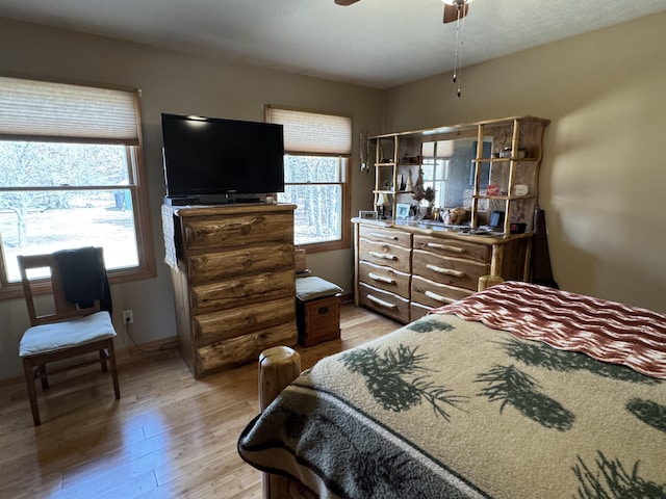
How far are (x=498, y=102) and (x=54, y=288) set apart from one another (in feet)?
12.3

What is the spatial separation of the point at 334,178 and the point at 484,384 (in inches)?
125

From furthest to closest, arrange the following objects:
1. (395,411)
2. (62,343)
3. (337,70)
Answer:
(337,70)
(62,343)
(395,411)

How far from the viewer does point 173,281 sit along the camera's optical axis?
2885 millimetres

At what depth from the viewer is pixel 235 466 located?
179cm

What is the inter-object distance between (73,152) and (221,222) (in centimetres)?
119

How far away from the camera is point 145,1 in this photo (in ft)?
6.57

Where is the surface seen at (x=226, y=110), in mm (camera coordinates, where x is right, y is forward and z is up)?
(-944, 3086, 1230)

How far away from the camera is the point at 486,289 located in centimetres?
205

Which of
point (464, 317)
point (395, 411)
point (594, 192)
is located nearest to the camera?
point (395, 411)

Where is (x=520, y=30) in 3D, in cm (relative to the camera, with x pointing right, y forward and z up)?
(131, 244, 153)

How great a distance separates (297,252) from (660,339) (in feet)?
8.85

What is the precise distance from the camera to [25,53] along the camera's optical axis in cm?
228

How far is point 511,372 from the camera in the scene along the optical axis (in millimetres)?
1163

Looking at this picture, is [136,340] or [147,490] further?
[136,340]

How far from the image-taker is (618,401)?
101 cm

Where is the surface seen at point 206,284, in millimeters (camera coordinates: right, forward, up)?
(-912, 2514, -251)

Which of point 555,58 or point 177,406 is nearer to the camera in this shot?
point 177,406

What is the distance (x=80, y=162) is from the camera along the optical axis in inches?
101

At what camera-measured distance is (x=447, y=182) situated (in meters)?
3.47

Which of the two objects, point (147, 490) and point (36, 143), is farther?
point (36, 143)

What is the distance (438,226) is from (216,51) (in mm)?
2412

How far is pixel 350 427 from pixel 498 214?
2.62m
